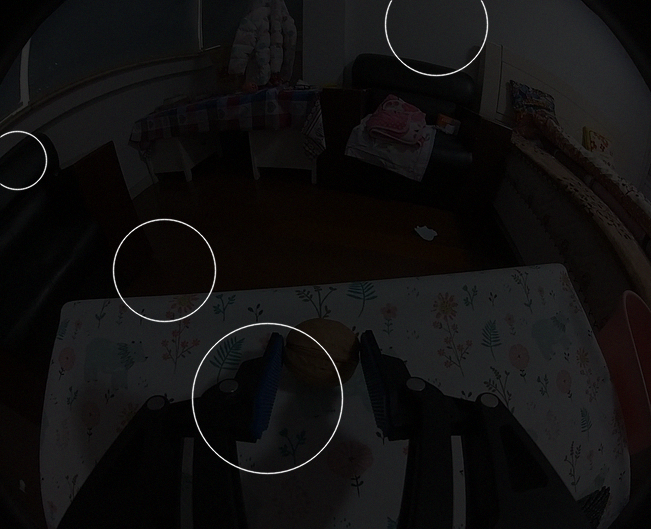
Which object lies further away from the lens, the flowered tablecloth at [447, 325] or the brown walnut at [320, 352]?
the flowered tablecloth
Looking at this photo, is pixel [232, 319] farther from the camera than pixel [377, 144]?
no
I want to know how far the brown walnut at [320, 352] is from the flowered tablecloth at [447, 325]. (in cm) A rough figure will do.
10 centimetres
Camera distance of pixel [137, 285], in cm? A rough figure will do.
81 centimetres
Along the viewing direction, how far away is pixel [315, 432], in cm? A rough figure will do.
11 centimetres
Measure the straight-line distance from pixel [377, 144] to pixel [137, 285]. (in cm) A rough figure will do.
117 centimetres
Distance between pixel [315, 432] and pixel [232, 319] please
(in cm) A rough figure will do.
8 centimetres
